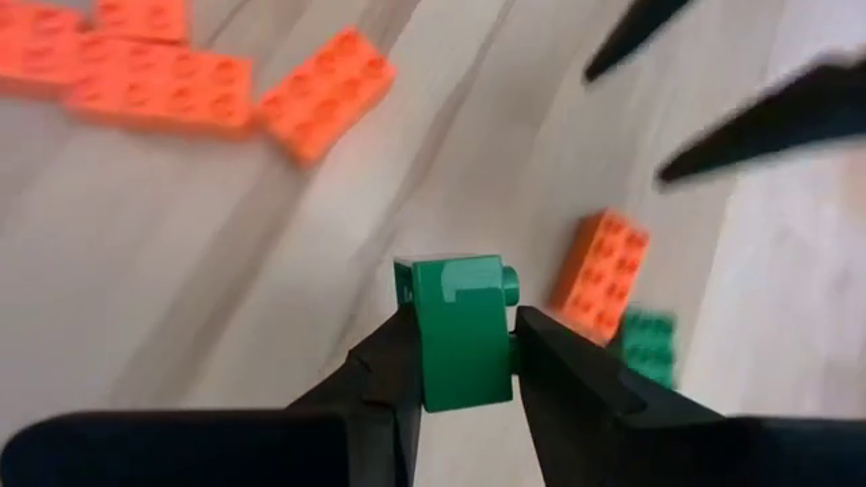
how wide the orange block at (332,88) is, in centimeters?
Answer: 3.3 centimeters.
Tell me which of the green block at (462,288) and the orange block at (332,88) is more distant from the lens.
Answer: The orange block.
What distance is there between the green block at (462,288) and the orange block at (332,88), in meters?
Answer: 0.139 meters.
